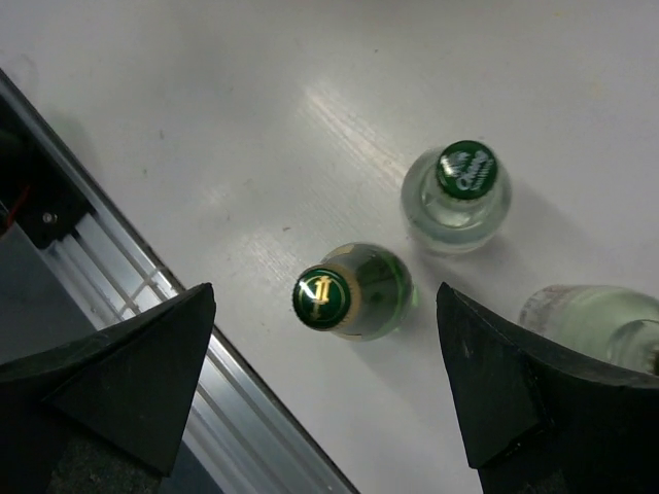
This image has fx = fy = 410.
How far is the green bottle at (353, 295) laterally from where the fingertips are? 1.2 centimeters right
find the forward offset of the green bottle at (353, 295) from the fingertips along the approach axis approximately 1.0 centimeters
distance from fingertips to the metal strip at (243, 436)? approximately 27.1 centimeters
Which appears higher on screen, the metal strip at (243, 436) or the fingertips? the fingertips
